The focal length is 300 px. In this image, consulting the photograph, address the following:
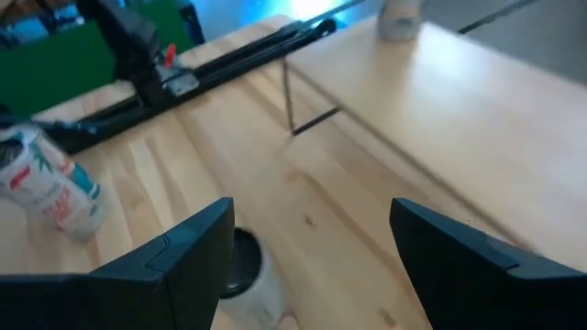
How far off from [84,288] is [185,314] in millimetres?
34

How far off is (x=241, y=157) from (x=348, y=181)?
0.178 m

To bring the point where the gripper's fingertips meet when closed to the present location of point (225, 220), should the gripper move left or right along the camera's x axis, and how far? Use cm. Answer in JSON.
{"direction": "left", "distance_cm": 3.1}

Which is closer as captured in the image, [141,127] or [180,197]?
[180,197]

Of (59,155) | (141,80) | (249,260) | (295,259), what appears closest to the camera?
(249,260)

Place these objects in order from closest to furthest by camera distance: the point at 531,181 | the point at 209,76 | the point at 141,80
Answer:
the point at 531,181 < the point at 141,80 < the point at 209,76

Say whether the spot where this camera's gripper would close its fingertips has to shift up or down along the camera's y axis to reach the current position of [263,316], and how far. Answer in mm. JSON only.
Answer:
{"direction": "down", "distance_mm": 111}

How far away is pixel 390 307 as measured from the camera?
0.327 m

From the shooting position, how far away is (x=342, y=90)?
1.112 ft

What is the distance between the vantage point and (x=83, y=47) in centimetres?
129.3

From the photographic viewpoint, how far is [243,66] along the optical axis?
636mm

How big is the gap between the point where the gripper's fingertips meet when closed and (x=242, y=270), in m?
0.127

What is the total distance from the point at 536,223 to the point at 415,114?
0.138 meters

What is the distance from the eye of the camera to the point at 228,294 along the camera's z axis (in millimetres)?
203

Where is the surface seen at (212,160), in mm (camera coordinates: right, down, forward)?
(-131, -5, 495)

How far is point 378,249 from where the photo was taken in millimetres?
369

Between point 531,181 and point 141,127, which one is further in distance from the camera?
point 141,127

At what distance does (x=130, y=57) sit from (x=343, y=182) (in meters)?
0.404

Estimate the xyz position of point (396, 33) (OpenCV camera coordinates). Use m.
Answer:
(0.131, -0.163, 0.371)

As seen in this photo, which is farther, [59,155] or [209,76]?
[209,76]

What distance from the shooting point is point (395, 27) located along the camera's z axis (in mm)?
366

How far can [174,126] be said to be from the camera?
1.843 feet

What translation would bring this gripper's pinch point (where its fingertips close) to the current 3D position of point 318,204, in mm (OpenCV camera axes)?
(27, 38, 309)

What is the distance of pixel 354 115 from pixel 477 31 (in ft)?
8.005

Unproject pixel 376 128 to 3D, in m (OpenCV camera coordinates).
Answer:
(0.084, -0.035, 0.297)

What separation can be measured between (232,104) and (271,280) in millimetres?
416

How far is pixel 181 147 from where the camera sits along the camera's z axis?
1.722 feet
